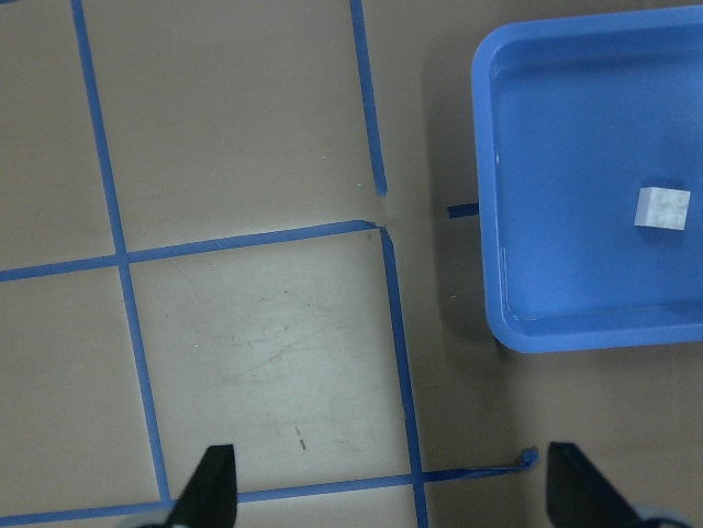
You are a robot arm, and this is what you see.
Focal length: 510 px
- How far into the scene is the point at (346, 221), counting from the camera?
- 45.3 cm.
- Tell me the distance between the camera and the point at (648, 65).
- 42.5 cm.
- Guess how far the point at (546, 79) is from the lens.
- 43.0 cm.
